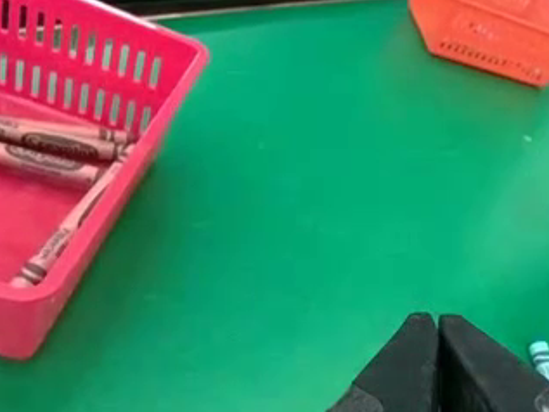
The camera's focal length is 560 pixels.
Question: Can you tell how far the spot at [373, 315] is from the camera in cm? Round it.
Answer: 25 centimeters

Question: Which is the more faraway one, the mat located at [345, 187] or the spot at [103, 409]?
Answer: The mat located at [345, 187]

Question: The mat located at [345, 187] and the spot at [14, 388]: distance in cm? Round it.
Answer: 19 centimeters

